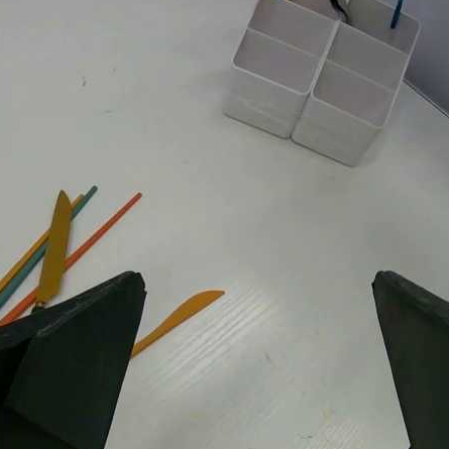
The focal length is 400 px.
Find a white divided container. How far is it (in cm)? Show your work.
Location: (287, 37)
Edge pixels: (238, 49), (313, 81)
Apparent size = sqrt((313 - 238)^2 + (81 - 49)^2) = 82 px
Physical size ≈ 9.3 cm
Depth = focal length * physical size / apparent size = 400 * 9.3 / 82 = 45.4 cm
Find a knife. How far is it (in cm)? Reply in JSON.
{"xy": [61, 225], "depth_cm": 34.3}
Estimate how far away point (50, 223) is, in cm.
34.4
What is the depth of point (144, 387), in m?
0.30
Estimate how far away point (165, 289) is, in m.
0.34
